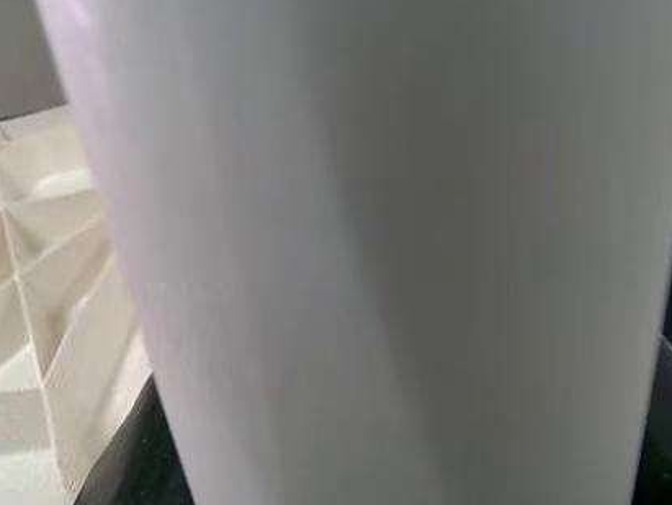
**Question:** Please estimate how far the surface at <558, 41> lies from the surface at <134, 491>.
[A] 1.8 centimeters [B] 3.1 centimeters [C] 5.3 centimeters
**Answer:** C

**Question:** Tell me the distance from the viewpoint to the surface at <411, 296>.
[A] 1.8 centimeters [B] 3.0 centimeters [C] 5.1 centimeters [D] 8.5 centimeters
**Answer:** C

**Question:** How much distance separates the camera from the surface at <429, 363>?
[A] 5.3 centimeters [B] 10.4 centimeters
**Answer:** A

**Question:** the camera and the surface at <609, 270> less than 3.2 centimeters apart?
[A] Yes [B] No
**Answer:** B

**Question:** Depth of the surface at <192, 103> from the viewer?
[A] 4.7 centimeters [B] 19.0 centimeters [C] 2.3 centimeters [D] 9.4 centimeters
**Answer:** A

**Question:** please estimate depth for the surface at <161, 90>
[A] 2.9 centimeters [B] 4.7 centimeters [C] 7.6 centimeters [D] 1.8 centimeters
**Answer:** B

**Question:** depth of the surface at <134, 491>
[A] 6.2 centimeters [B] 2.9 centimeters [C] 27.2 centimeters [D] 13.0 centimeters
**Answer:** A

